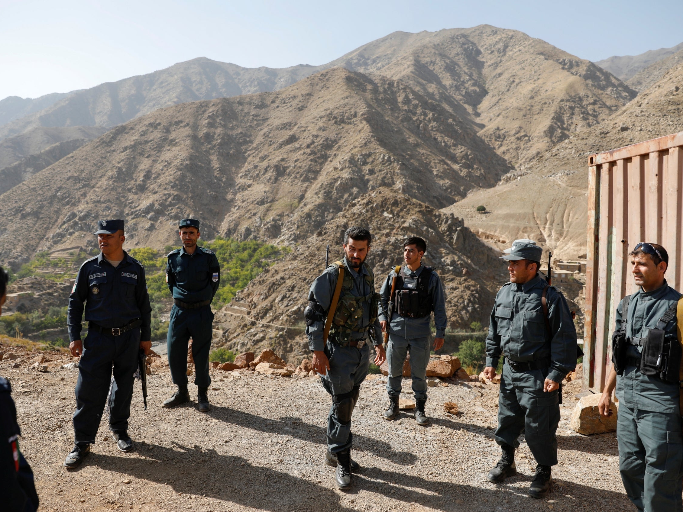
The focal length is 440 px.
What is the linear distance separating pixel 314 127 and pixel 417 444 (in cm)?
5237

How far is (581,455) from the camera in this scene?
412cm

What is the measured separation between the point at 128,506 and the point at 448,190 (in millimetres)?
44186

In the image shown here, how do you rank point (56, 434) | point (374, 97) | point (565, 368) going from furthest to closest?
1. point (374, 97)
2. point (56, 434)
3. point (565, 368)

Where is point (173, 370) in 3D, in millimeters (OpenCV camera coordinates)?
(-1907, 1296, 5030)

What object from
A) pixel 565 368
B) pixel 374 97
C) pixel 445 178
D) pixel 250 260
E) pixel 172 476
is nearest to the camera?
pixel 565 368

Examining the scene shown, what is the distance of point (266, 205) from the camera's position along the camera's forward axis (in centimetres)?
4560

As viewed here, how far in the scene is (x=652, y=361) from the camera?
2.63 meters

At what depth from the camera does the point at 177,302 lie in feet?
16.3

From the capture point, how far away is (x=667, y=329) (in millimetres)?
2626

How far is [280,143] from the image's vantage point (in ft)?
179

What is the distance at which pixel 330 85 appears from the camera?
6200cm

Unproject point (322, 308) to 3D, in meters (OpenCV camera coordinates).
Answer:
(-0.15, 0.40, 3.43)

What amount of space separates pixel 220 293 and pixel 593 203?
2402cm

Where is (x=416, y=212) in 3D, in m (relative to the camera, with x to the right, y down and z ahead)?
(3.45, -2.00, 20.32)

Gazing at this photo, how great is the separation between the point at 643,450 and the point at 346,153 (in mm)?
45583

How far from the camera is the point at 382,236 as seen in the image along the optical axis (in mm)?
18701

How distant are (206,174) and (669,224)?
53094mm

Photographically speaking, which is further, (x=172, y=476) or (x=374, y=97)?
(x=374, y=97)

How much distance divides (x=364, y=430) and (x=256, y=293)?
48.8 feet

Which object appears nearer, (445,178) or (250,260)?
(250,260)

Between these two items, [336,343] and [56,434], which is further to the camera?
[56,434]

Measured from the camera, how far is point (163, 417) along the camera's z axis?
4.81 m
